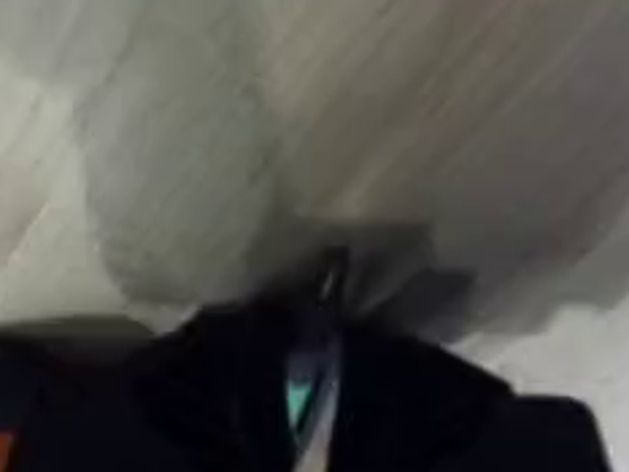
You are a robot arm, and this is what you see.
Between the spot at pixel (x=330, y=138) and the spot at pixel (x=303, y=289), the lens is nearest to the spot at pixel (x=330, y=138).
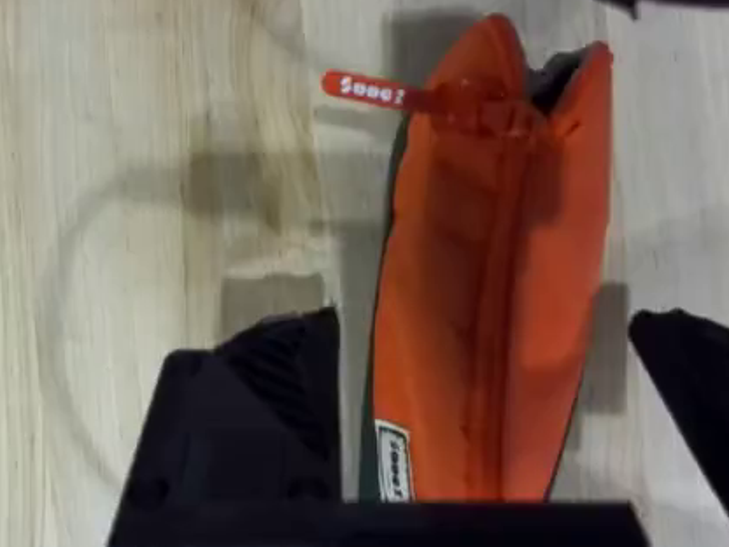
Between the spot at pixel (x=156, y=11) and the spot at pixel (x=594, y=165), the lens is nearest to the spot at pixel (x=594, y=165).
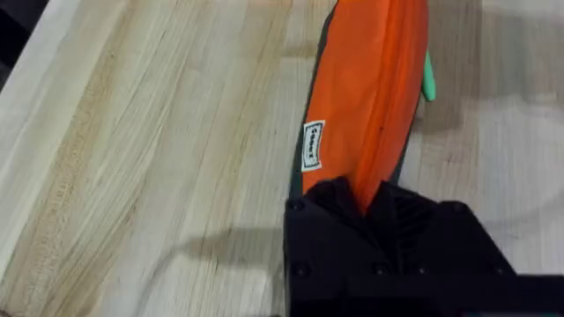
Between the spot at pixel (x=274, y=291) and the spot at pixel (x=463, y=30), the lens is nearest to the spot at pixel (x=274, y=291).
